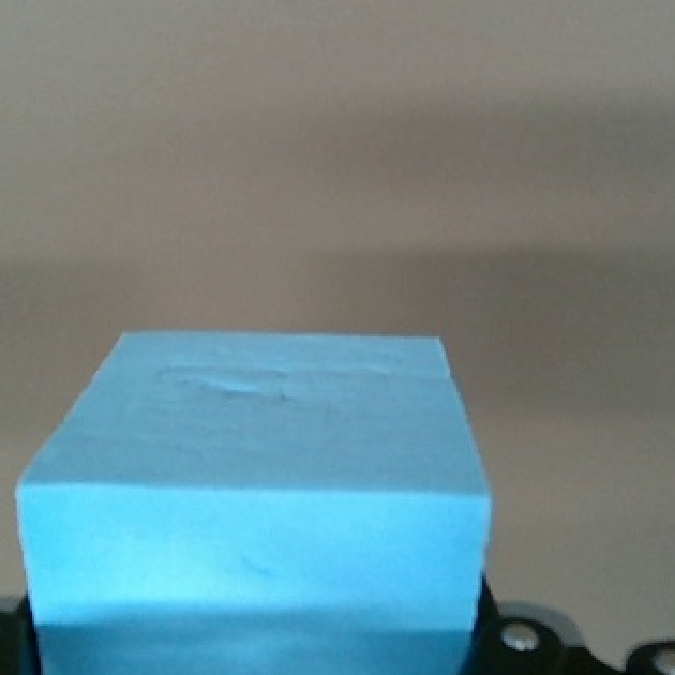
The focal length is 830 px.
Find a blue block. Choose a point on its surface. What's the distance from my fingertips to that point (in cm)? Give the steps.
Where the fingertips would meet: pixel (278, 555), depth ≈ 16.4 cm
Blue block: pixel (253, 513), depth ≈ 10.4 cm
Forward = object depth - fingertip depth = 10.4 - 16.4 = -6.0 cm
Right of the fingertips ≈ 0.1 cm
Down from the fingertips ≈ -2.7 cm
Distance = sqrt(forward^2 + right^2 + down^2) = sqrt((-6.0)^2 + 0.1^2 + (-2.7)^2) = 6.6 cm
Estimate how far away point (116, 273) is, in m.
0.318
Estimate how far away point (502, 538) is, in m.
0.361
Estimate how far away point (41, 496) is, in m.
0.105
